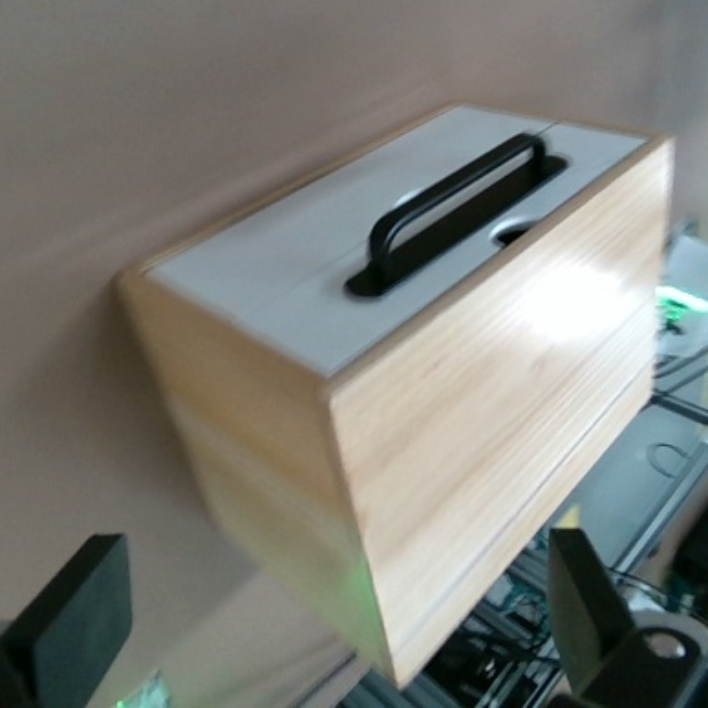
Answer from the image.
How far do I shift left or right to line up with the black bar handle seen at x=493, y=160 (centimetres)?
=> right by 7.6
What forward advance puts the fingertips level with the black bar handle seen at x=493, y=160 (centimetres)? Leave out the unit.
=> 28.8
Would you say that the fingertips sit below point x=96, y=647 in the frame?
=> no
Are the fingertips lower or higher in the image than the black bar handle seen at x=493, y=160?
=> lower
